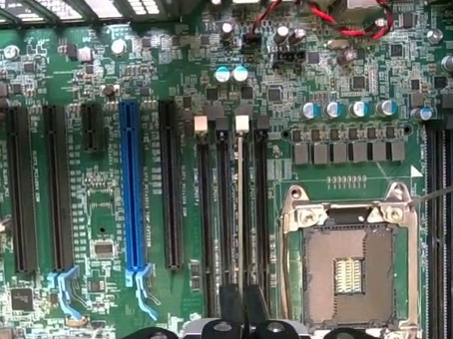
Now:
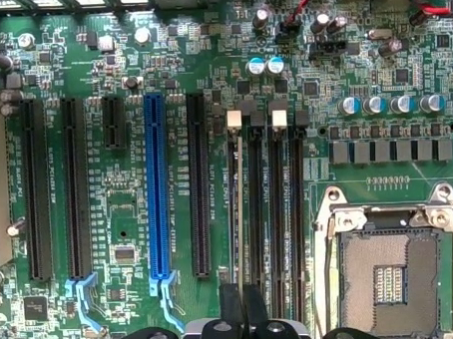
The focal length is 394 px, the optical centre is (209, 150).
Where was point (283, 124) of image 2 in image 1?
[246, 128]
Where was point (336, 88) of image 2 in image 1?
[298, 94]
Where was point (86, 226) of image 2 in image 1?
[67, 223]
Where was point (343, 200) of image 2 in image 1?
[305, 198]
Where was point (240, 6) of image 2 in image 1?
[209, 19]
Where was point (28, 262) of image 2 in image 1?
[14, 256]
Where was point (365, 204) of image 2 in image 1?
[325, 202]
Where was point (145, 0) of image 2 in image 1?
[119, 15]
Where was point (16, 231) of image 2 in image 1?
[3, 228]
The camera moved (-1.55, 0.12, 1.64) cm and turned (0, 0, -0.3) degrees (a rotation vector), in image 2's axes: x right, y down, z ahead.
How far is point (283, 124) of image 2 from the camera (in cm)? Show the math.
Match in image 1: (246, 128)
Lens distortion: small
Corrected for the turn = (246, 128) rotated by (0, 0, 0.3) degrees = (246, 128)
Parallax in x = 246 - 283 = -37 px
Pixels from centre = 246 - 209 = 37 px
Depth = (focal length * move right - pixels from centre * move ahead) / parallax = (394 * (-1.55) - 37 * 1.64) / (-37) = (-610.7 - 60.68) / (-37) = -671.38 / (-37) = 18.1 cm
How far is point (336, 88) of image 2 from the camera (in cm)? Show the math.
Match in image 1: (298, 94)
Lens distortion: small
Corrected for the turn = (298, 94) rotated by (0, 0, 0.3) degrees = (298, 94)
Parallax in x = 298 - 336 = -38 px
Pixels from centre = 298 - 209 = 89 px
Depth = (focal length * move right - pixels from centre * move ahead) / parallax = (394 * (-1.55) - 89 * 1.64) / (-38) = (-610.7 - 145.96) / (-38) = -756.66 / (-38) = 19.9 cm
